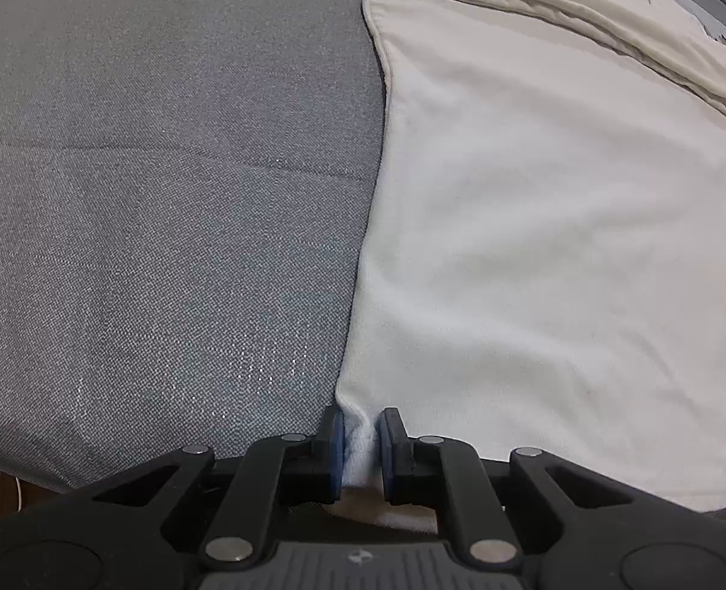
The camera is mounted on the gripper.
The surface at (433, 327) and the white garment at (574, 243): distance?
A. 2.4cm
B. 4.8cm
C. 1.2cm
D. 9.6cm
D

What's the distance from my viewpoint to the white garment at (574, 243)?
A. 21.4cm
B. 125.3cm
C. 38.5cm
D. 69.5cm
A

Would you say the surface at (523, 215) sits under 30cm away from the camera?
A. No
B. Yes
B

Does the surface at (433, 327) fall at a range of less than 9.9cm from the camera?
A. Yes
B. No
B

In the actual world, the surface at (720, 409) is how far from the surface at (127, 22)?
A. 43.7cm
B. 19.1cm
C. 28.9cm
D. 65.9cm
A

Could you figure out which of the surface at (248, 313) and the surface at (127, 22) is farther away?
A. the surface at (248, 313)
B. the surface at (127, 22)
B

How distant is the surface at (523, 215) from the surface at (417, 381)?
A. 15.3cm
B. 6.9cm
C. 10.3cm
C

